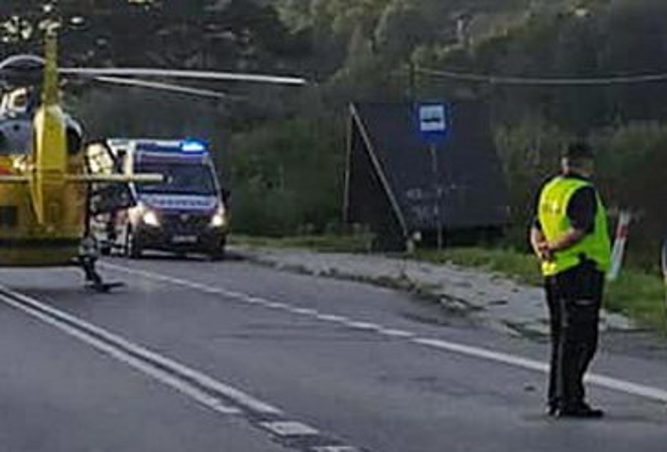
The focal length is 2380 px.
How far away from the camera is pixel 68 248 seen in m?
36.3

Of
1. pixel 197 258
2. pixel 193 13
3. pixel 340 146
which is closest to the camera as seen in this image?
pixel 197 258

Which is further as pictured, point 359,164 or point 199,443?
point 359,164

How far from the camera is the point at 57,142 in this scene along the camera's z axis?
36.3m

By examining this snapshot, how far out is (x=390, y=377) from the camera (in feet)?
68.0

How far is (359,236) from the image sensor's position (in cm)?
5627

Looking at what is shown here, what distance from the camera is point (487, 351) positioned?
948 inches

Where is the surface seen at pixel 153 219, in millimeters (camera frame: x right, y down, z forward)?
(-3809, -136, 50267)

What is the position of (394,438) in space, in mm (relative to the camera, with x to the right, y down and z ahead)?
(403, 1409, 15787)

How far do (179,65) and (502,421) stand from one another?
201 feet

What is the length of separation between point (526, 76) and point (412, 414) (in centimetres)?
6085

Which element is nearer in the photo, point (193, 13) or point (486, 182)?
point (486, 182)

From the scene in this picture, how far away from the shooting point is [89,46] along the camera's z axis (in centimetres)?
7835

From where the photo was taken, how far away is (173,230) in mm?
50239

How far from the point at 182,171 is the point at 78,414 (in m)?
33.4

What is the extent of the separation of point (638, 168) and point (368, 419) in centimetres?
303

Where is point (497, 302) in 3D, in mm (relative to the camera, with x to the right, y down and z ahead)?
(2210, 1031, 32182)

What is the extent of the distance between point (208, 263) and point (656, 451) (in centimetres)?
3370

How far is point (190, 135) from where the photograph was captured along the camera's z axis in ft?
247

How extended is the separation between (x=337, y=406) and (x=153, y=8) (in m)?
61.3

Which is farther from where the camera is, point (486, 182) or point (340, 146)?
point (340, 146)

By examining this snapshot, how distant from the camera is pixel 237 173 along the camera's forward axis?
221 feet

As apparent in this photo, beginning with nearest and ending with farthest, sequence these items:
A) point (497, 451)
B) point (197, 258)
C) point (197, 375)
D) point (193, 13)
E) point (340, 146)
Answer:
1. point (497, 451)
2. point (197, 375)
3. point (197, 258)
4. point (340, 146)
5. point (193, 13)
